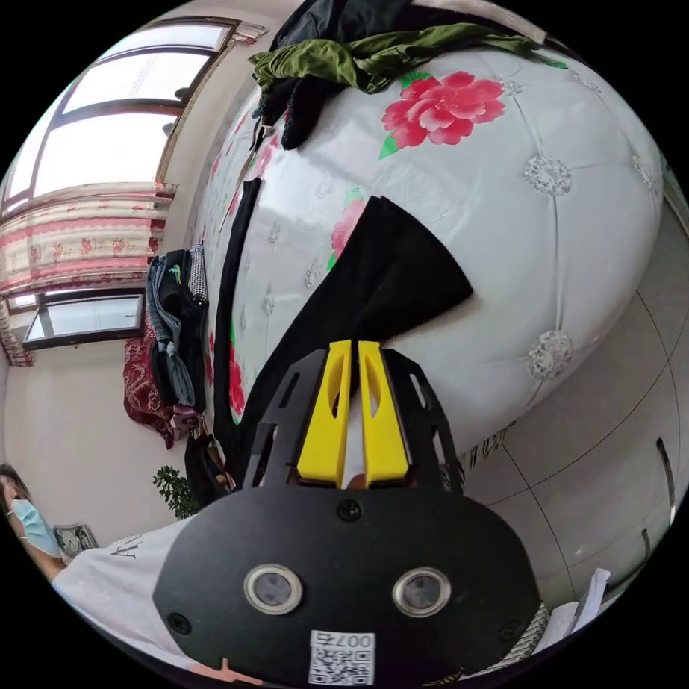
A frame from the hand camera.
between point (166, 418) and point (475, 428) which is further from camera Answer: Point (166, 418).
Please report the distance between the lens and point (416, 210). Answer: 166 millimetres.
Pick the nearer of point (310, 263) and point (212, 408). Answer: Point (310, 263).
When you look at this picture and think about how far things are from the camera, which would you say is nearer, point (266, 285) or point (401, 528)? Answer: Point (401, 528).
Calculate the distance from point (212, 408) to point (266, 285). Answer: 886 millimetres.
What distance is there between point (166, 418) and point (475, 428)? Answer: 2229 millimetres.
